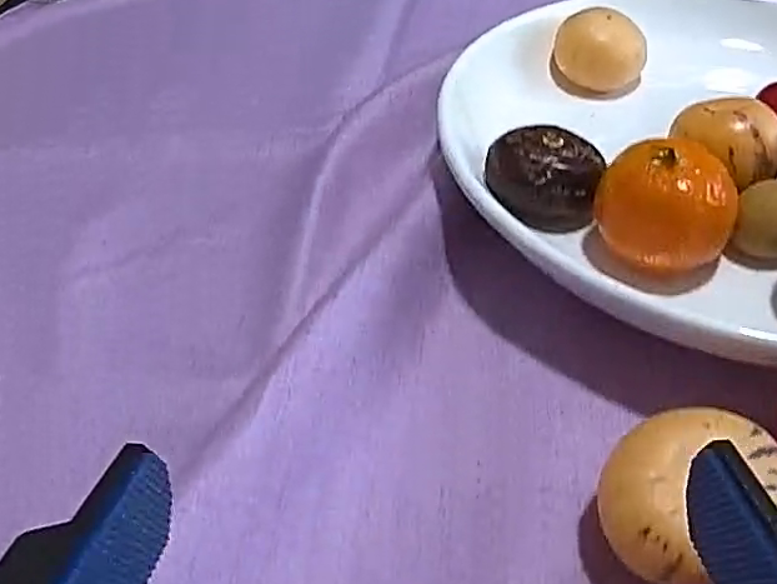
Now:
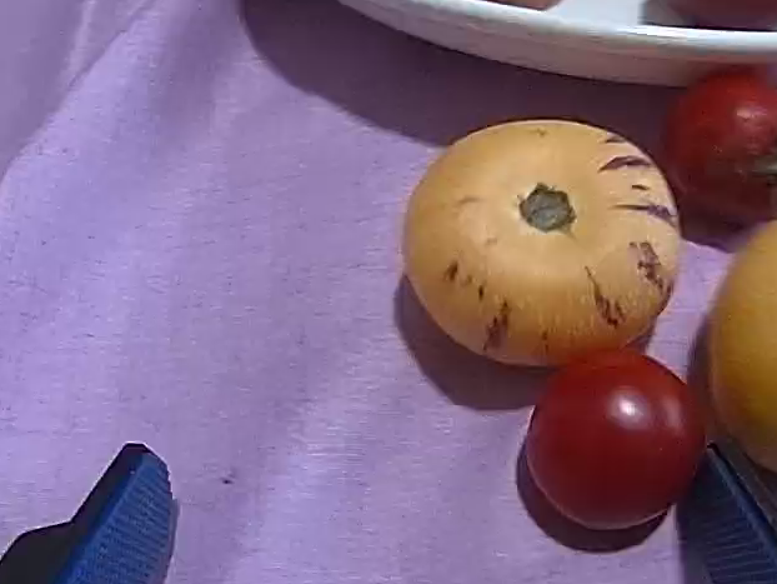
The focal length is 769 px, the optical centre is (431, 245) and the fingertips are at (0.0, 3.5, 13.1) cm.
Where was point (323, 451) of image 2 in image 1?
out of view
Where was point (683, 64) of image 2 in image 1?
out of view
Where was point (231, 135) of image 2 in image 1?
[440, 367]
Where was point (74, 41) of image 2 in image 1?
[297, 252]
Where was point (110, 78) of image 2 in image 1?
[351, 311]
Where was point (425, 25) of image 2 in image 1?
[613, 310]
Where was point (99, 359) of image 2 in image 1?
[335, 539]
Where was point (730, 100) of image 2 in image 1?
out of view
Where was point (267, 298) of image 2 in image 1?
[473, 507]
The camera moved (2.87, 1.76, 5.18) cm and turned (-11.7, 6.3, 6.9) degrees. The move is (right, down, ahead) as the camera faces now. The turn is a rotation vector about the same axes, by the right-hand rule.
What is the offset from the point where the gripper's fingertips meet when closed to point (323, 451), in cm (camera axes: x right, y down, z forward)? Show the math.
Same point in image 1: out of view, so can't triangulate
Depth: about 13.2 cm
Right of the camera = (x - centre x) * depth / focal length = (323 - 431) * 13.2 / 769 = -1.9 cm
Down from the camera = (y - centre y) * depth / focal length = (451 - 245) * 13.2 / 769 = 3.5 cm
Offset = (right, down, depth) - fingertips = (-1.9, 3.5, 13.2) - (0.0, 3.5, 13.1) = (-1.9, 0.0, 0.1) cm
Between the fingers? yes
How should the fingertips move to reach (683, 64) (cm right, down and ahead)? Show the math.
Same point in image 1: out of view, so can't triangulate
Depth: about 14.8 cm
Right of the camera: about 5.2 cm
Down from the camera: about -3.7 cm
Offset = (right, down, depth) - fingertips = (5.2, -3.7, 14.8) - (0.0, 3.5, 13.1) = (5.2, -7.2, 1.7) cm
Between the fingers? no
